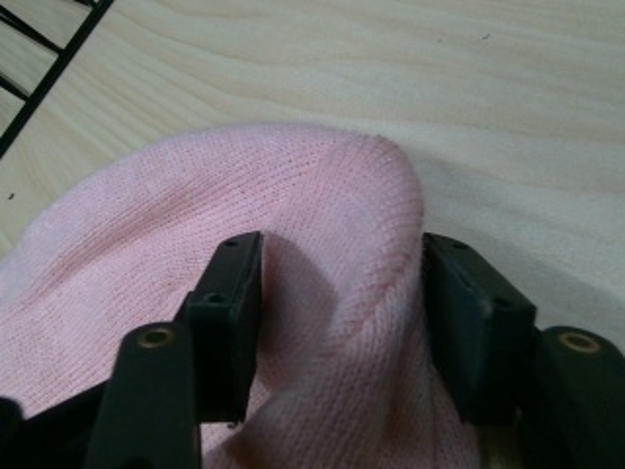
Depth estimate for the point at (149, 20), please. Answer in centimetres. 20.6
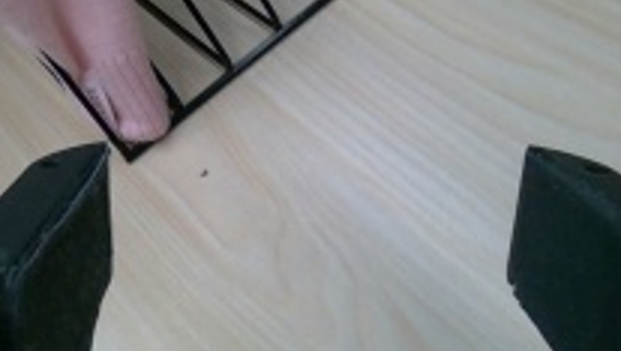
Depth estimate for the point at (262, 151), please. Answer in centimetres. 28.0
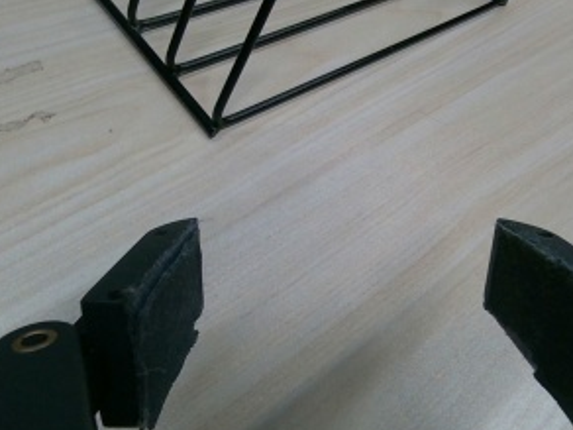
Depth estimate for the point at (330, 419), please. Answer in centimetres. 11.7
